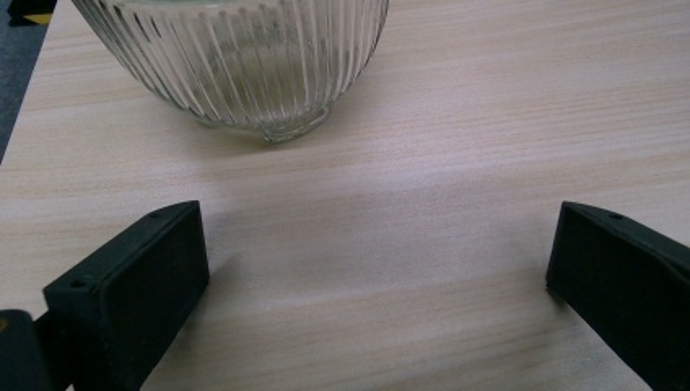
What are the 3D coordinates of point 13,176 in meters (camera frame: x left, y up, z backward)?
(0.105, 0.006, -0.111)

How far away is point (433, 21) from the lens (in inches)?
5.65

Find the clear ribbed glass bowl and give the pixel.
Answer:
(244, 62)

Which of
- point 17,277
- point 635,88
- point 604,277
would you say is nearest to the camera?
point 604,277

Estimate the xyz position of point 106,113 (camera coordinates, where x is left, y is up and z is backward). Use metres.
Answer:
(0.084, 0.029, -0.123)

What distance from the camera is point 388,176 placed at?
11.1cm

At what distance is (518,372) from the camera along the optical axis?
0.085 m

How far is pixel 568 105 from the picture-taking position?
12.3 cm

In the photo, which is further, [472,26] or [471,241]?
[472,26]

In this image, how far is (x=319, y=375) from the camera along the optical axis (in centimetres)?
8.5

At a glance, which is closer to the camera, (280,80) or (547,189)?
(280,80)

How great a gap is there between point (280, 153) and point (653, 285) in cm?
9.6

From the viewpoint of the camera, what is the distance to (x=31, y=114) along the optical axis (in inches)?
4.83

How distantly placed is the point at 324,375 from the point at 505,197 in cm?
7.2

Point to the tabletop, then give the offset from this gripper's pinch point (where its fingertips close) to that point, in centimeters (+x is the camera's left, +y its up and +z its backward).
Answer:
(454, 163), offset (-2.5, 1.8, 0.1)

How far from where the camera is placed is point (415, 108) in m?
0.123

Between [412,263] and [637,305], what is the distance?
49 millimetres

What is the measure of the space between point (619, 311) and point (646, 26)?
0.446ft

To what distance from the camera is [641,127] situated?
119 mm
